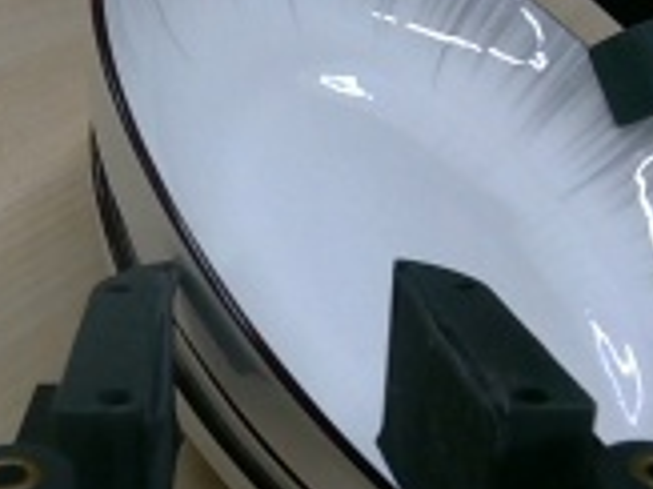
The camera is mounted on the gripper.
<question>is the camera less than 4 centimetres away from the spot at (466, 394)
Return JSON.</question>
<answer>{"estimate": false}</answer>
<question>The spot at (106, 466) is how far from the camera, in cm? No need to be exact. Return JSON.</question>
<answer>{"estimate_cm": 7}</answer>
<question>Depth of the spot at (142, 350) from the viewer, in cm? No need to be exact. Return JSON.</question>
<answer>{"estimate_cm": 8}</answer>
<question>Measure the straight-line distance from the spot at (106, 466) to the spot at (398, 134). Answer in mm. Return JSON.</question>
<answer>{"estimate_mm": 177}</answer>
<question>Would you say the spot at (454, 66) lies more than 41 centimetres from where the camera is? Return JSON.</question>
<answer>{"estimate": false}</answer>
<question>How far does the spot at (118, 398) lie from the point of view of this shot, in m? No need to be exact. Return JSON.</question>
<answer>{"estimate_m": 0.07}</answer>
